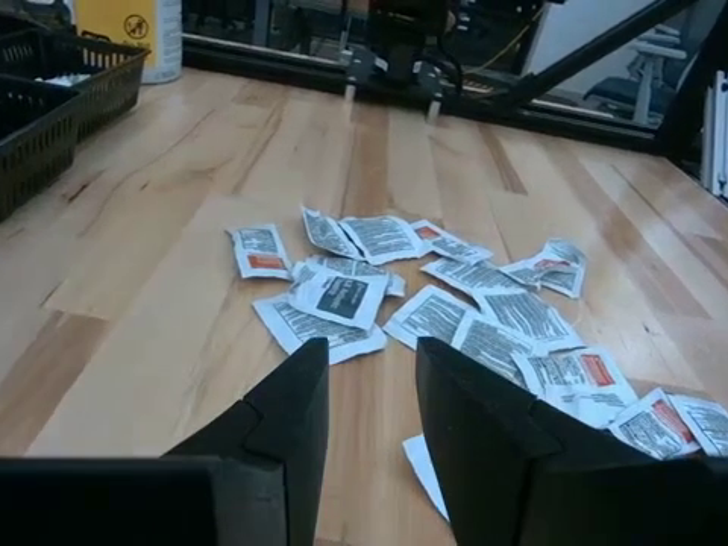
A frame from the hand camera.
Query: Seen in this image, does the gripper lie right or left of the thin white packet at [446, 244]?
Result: left
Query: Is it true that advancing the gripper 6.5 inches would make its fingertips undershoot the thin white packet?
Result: yes
